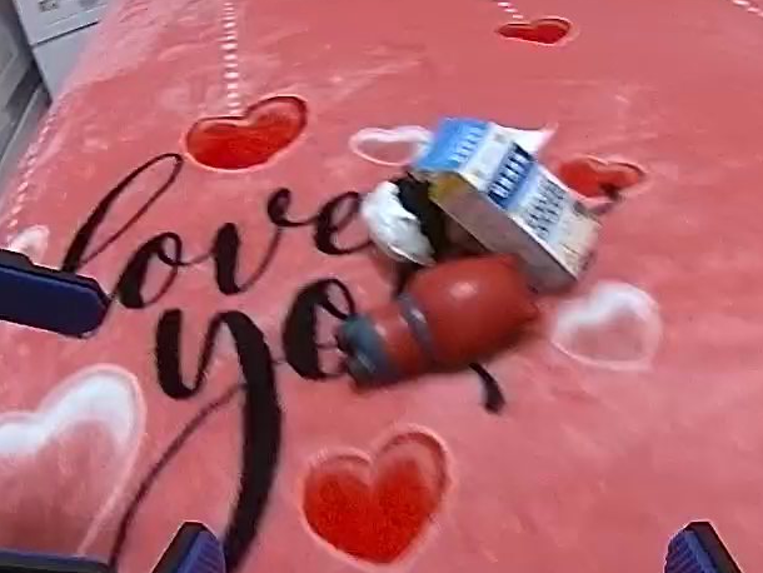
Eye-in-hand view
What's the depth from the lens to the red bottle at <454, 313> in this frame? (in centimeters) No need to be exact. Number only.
31
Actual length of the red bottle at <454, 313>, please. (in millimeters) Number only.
79
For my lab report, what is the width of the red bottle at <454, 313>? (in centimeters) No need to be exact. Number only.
4
